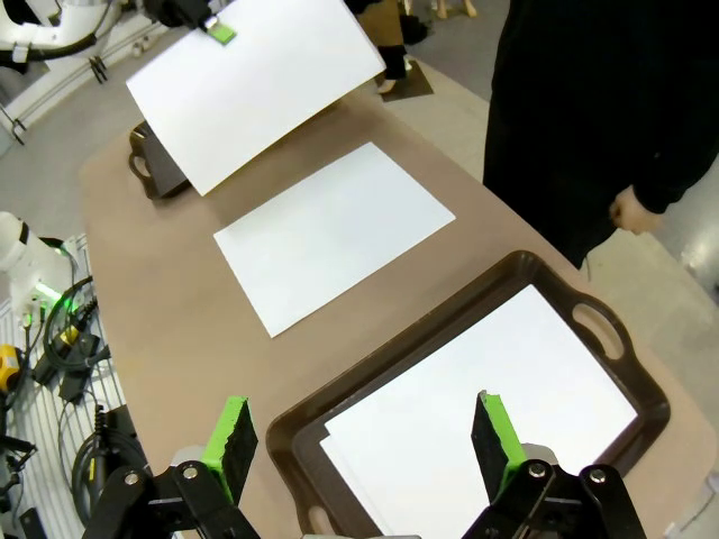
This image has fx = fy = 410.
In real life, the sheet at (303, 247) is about 29.3 cm long.
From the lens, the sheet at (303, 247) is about 55.9 cm away.
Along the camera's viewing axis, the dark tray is 39.9 cm out.
